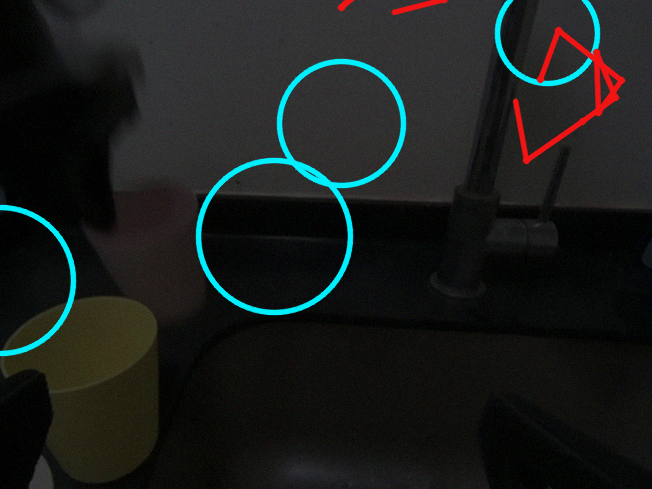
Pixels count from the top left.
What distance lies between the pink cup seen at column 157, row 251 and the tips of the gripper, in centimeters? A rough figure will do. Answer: 22 centimetres
